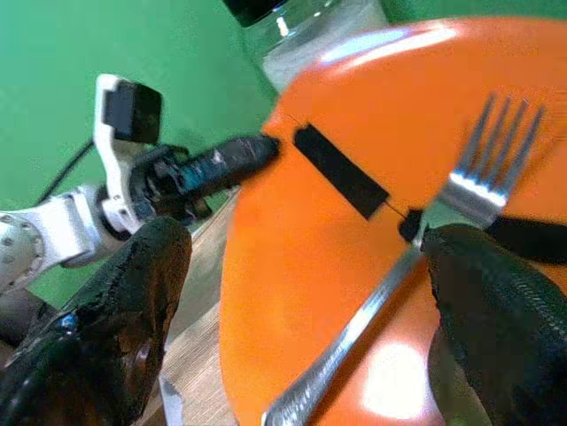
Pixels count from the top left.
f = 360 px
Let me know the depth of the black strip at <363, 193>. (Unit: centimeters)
20.0 cm.
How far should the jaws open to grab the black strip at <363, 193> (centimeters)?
1.7 cm.
